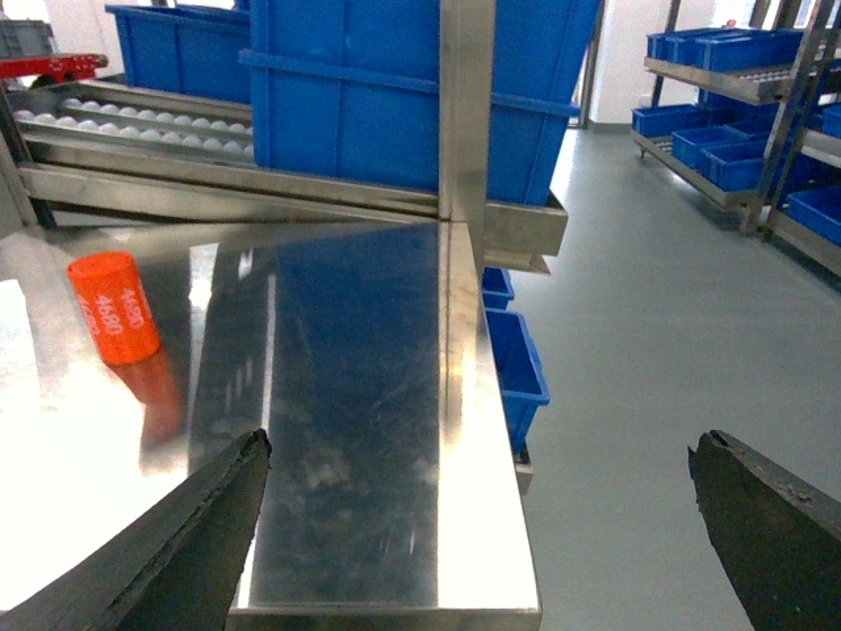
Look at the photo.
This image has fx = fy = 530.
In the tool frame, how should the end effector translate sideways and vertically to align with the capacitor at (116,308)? You'd move 26 cm left and 12 cm down.
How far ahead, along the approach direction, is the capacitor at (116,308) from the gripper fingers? Roughly 28 cm ahead of the tips.
